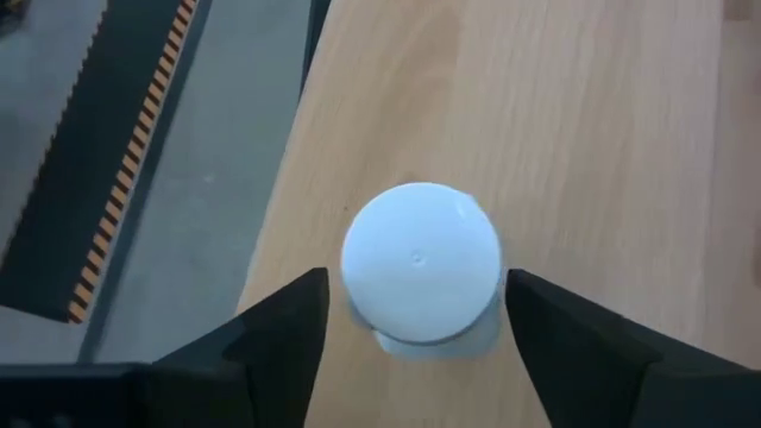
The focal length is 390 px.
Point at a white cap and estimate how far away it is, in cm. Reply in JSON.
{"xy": [421, 255], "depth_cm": 9.1}
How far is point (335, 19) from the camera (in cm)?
21.9
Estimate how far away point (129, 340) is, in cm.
126.1
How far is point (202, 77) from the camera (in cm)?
145.7
